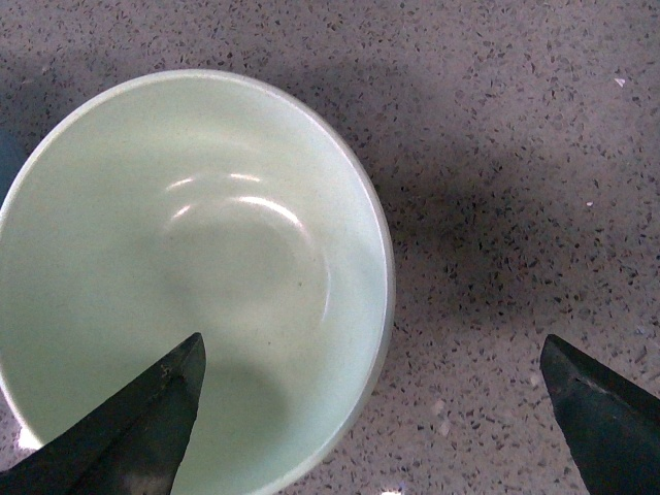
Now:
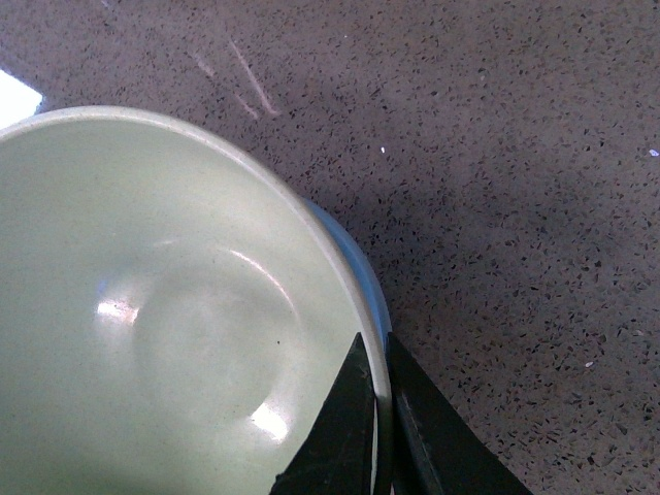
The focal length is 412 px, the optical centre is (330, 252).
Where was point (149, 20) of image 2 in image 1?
out of view
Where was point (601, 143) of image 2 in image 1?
out of view
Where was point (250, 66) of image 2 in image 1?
out of view
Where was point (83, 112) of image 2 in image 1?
moved
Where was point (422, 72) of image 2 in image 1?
out of view
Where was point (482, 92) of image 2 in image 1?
out of view
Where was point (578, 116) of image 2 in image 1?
out of view
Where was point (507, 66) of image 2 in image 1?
out of view
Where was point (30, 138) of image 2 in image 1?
moved
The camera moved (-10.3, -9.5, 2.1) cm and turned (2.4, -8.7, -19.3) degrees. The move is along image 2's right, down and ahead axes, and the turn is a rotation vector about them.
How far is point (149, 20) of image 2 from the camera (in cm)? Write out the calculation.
Same point in image 1: out of view, so can't triangulate
Estimated depth ≈ 27.9 cm
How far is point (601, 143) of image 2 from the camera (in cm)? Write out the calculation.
Same point in image 1: out of view, so can't triangulate
Estimated depth ≈ 18.6 cm
